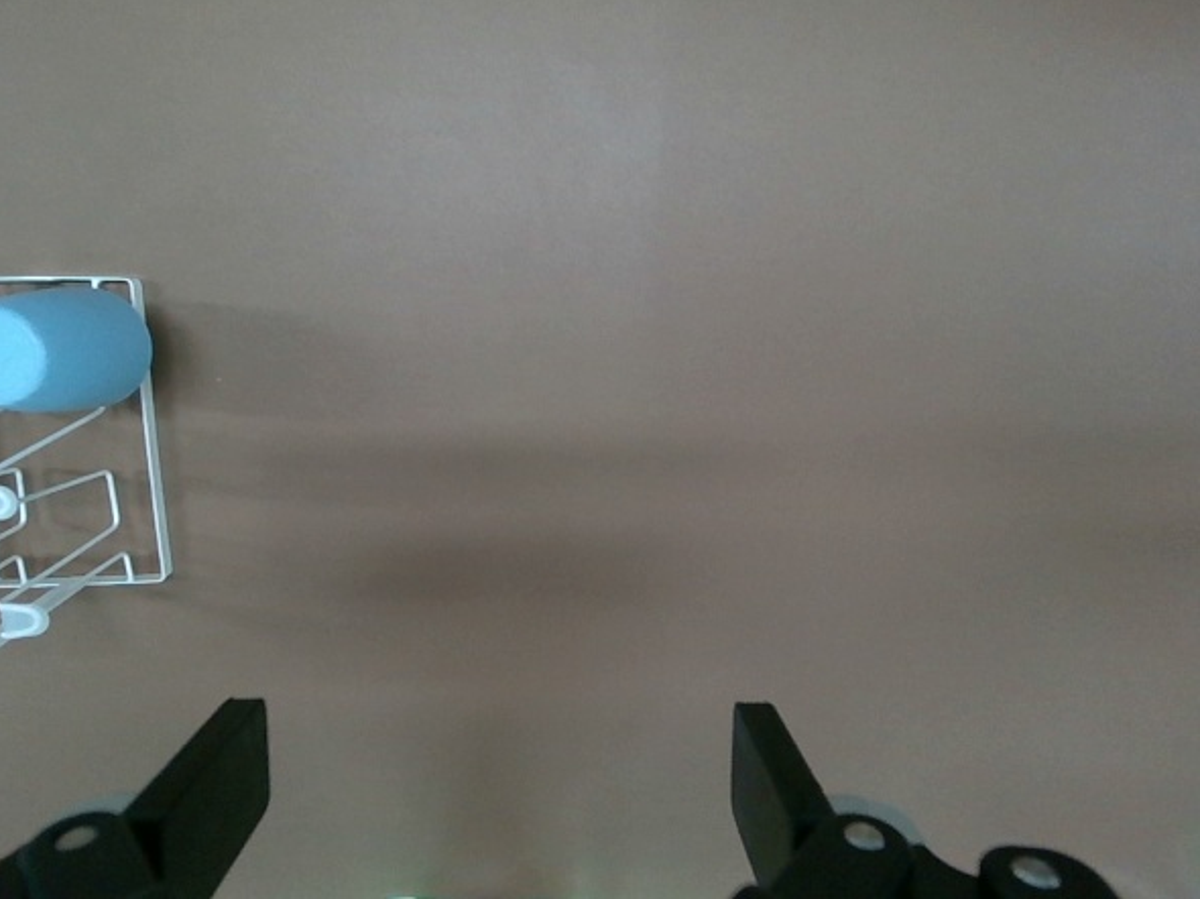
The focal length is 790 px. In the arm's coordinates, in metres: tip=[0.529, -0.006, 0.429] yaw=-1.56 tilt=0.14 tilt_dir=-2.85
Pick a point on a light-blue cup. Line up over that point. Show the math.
Light-blue cup: pixel (49, 348)
Going straight down, the gripper lands at: (519, 375)
Offset right in the image ≈ -0.252 m
Offset up in the image ≈ 0.047 m
Image right, in the arm's axes = (cos(yaw), sin(yaw)) = (cos(-1.56), sin(-1.56)) = (0.011, -1.000)
Image up, in the arm's axes = (-sin(yaw), cos(yaw)) = (1.000, 0.011)
Move = offset right × image right + offset up × image up = -0.252 × (0.011, -1.000) + 0.047 × (1.000, 0.011) = (0.044, 0.253) m
New position = tip + move = (0.529, -0.006) + (0.044, 0.253) = (0.573, 0.247) m
Distance to move = √(0.044² + 0.253²) = 0.257 m
Lined up already (within 0.02 m)? 0.257 ≥ 0.02, so no
